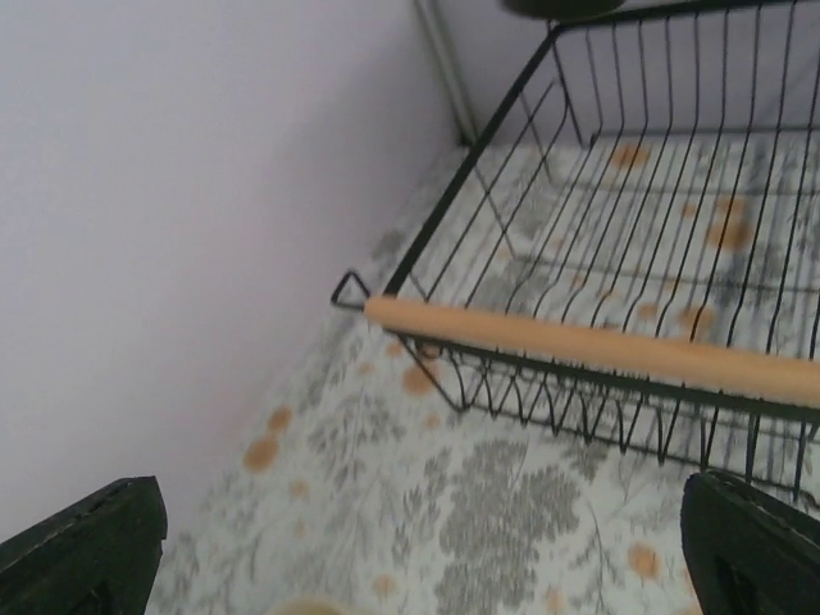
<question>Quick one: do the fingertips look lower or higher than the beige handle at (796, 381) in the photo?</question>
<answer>lower</answer>
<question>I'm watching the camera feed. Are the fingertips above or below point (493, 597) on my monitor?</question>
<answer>above</answer>
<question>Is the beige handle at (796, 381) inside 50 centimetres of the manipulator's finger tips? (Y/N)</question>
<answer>Y</answer>
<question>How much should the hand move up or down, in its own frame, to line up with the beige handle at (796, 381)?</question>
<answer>down 4.9 centimetres</answer>
